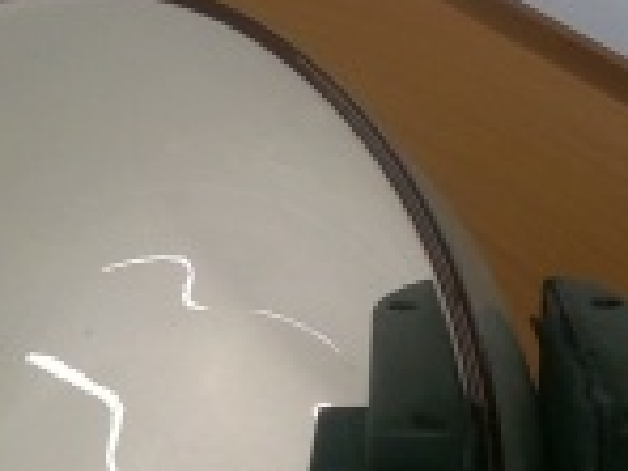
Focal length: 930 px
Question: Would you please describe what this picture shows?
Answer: A close-up view shows a large, round, shiny pale grey object with a dark ridged rim on a brown wood-coloured surface, with dark gripper fingers on either side of its edge at the lower right.

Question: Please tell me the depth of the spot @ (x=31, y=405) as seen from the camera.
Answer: 146 mm

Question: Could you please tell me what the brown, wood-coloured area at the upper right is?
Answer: It looks like a flat wooden or wood-effect surface, such as a tabletop.

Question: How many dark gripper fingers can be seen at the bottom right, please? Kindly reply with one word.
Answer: Two

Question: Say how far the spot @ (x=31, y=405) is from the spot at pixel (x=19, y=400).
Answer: 2 mm

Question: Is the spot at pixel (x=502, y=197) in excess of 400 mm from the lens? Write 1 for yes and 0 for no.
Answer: 0

